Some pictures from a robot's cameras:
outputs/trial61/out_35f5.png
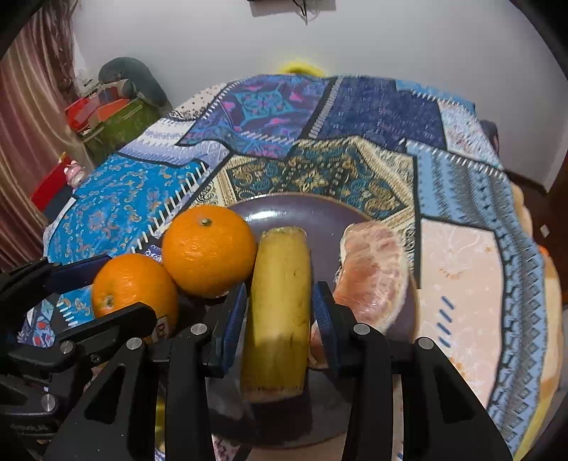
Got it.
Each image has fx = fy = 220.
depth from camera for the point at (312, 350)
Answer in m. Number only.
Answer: 0.112
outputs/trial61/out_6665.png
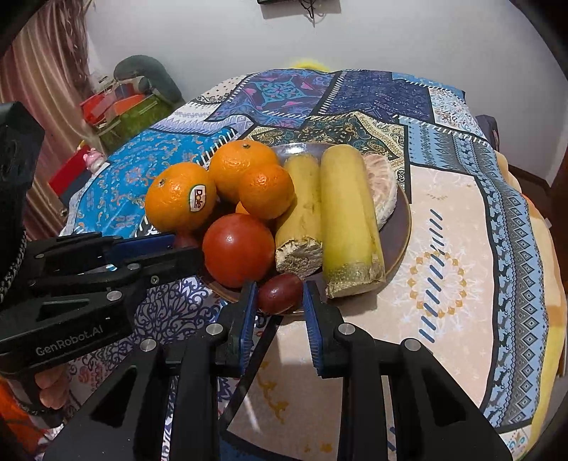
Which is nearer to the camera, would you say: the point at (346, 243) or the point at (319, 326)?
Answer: point at (319, 326)
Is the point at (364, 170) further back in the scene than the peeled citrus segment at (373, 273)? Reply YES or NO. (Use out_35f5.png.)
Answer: YES
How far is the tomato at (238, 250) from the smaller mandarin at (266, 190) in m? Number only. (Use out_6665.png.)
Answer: 0.039
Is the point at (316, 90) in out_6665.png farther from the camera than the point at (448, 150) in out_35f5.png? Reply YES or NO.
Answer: YES
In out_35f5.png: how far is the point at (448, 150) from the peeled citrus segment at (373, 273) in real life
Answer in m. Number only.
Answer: 0.250
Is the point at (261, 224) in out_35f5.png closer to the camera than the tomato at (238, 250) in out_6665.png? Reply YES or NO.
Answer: NO
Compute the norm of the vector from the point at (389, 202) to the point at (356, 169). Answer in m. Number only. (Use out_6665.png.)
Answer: 0.041
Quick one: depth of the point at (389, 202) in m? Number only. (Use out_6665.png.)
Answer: 0.151
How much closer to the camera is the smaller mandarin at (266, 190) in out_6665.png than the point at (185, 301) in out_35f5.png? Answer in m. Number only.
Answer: 0.023
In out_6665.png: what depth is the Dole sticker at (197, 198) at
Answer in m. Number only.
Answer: 0.145
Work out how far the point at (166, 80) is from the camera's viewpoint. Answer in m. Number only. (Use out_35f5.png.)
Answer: 1.019
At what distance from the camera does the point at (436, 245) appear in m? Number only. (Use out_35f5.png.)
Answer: 0.156
